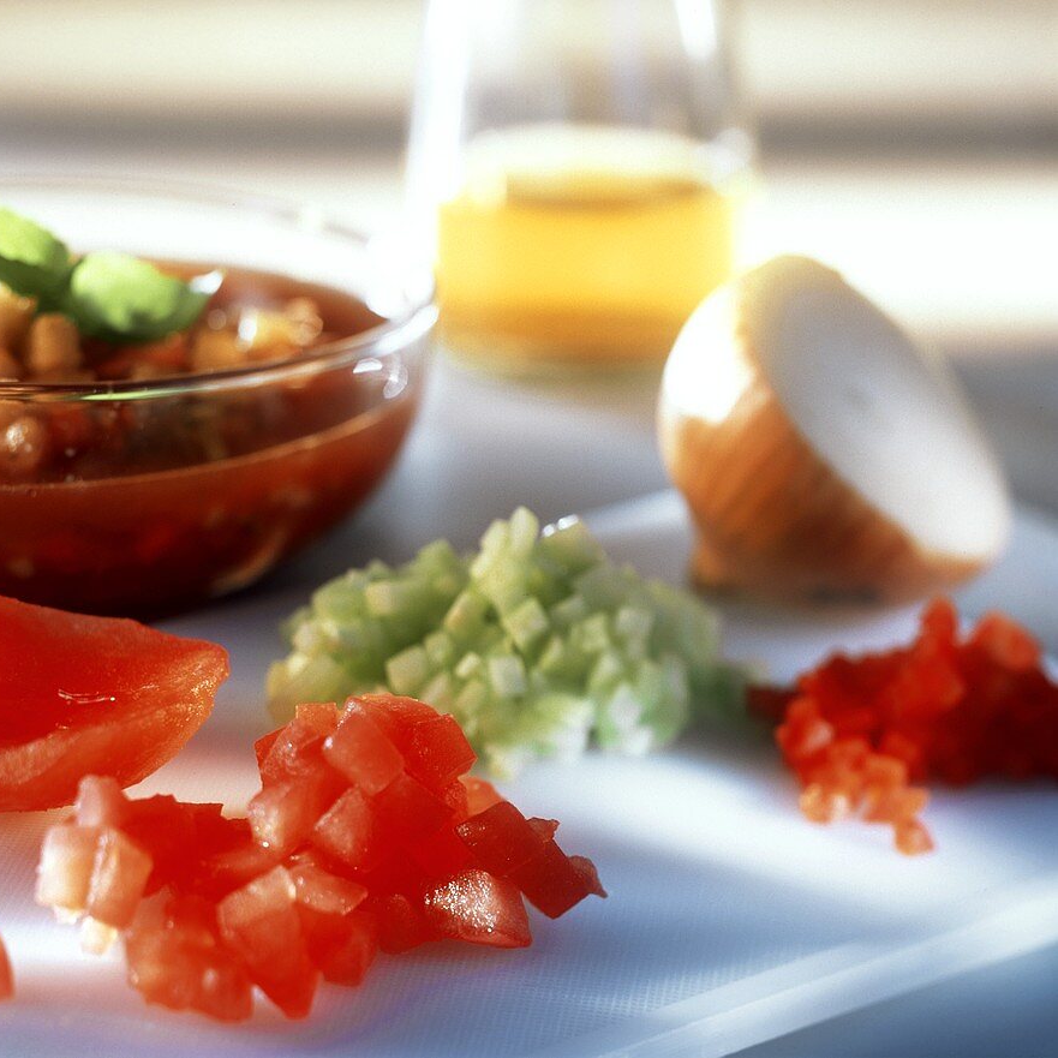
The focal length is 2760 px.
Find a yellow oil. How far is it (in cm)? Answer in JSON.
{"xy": [580, 246], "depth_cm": 66.7}
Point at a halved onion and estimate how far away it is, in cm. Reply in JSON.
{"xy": [823, 447], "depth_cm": 55.1}
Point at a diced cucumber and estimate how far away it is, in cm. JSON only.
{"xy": [515, 644], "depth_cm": 51.5}
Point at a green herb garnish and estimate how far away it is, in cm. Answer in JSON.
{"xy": [64, 276], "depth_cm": 54.6}
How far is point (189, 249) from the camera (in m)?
0.658
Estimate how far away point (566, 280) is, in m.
0.673
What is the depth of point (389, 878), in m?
0.457
